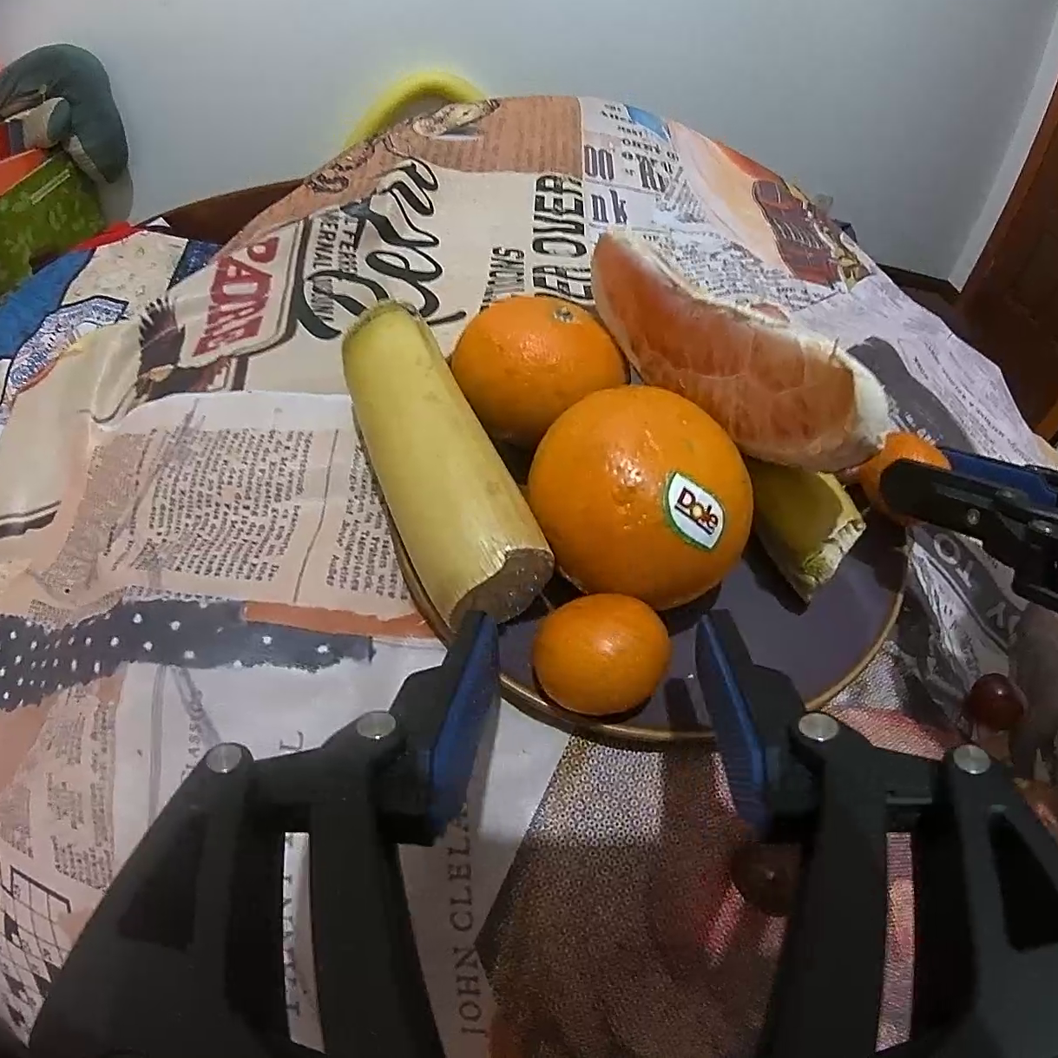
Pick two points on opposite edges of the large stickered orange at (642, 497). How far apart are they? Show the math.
Real size ≈ 6.2 cm
Edges: (595, 392), (689, 600)
Apparent size = √((689 − 595)² + (600 − 392)²) = 228 px
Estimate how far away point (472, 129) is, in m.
0.429
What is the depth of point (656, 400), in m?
0.147
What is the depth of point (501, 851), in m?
0.110
